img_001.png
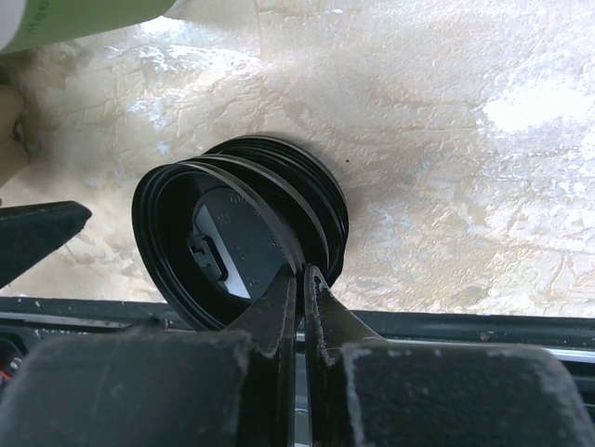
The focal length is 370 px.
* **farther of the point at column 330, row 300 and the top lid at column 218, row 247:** the top lid at column 218, row 247
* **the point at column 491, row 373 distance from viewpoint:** 0.031 meters
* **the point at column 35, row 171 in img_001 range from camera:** 0.269 meters
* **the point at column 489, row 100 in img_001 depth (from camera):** 0.155 meters
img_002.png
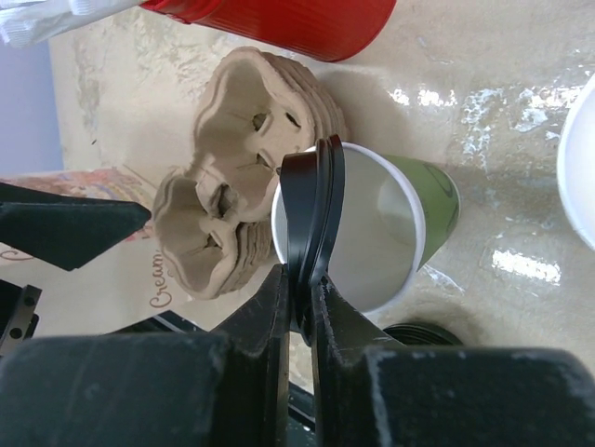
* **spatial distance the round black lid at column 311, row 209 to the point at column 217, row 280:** 0.196 meters
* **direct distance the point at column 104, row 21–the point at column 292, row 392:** 0.548 meters
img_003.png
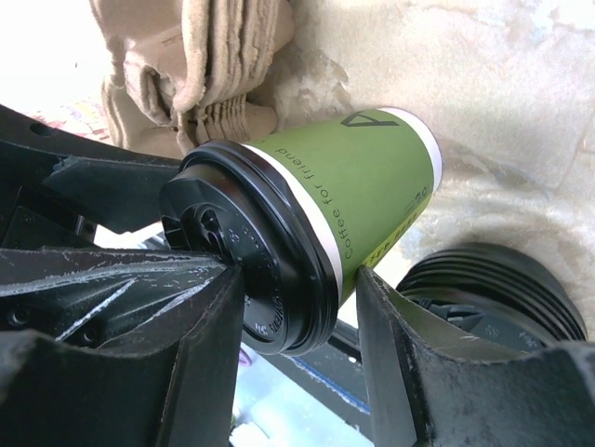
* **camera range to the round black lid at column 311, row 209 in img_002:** 0.133 meters
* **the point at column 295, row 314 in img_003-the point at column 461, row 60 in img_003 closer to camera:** the point at column 295, row 314 in img_003
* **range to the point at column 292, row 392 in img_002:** 0.396 meters
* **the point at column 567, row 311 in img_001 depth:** 0.193 meters
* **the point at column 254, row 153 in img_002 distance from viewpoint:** 0.303 meters
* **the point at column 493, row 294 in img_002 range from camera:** 0.247 meters
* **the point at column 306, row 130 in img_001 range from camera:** 0.188 meters
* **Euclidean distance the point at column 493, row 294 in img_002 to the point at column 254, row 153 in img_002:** 0.208 meters
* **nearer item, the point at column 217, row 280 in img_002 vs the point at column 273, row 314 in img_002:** the point at column 273, row 314 in img_002
